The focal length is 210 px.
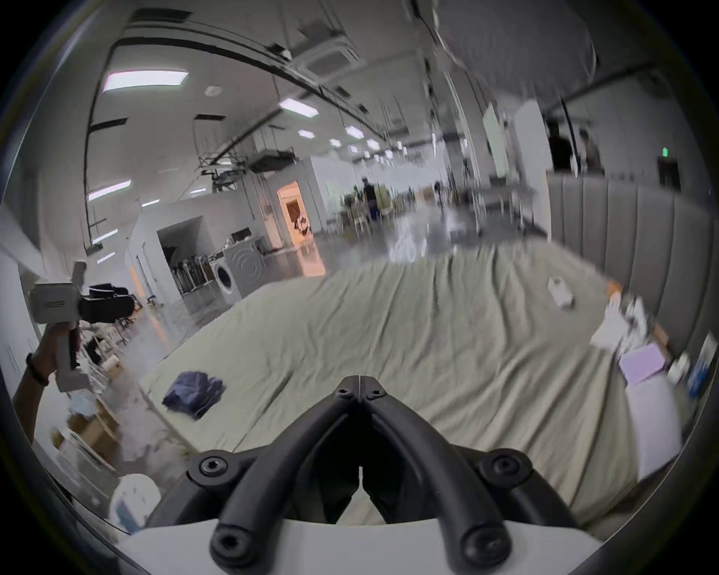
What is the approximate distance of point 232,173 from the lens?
20.464 ft

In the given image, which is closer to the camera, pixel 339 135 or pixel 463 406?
pixel 463 406

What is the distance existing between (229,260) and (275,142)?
6633mm

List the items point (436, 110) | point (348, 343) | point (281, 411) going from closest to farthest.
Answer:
1. point (281, 411)
2. point (348, 343)
3. point (436, 110)

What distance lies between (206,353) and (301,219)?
7.529 m

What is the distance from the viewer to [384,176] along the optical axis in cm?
691.6

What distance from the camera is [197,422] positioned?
384 mm

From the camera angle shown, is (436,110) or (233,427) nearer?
(233,427)

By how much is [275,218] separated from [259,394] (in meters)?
8.283

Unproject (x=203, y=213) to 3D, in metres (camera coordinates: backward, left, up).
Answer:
(-5.946, 5.547, 2.650)

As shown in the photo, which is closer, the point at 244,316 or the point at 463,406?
the point at 463,406

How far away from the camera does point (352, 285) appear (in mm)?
1021

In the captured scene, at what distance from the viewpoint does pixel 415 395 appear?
1.259 feet

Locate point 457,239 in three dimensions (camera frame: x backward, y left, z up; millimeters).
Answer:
(-3054, -1523, 761)

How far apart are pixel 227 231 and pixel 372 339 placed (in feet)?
27.078

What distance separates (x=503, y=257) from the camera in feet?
2.732

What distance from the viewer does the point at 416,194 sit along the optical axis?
6867mm

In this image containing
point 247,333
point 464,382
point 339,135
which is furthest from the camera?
point 339,135

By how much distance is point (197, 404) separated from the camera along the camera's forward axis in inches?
16.52

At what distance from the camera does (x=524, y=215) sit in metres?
2.909

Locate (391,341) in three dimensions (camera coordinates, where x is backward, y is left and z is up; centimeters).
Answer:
(-56.1, -8.7, -14.8)

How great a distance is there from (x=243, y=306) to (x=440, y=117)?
26.874 ft

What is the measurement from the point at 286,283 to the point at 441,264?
100.7 cm
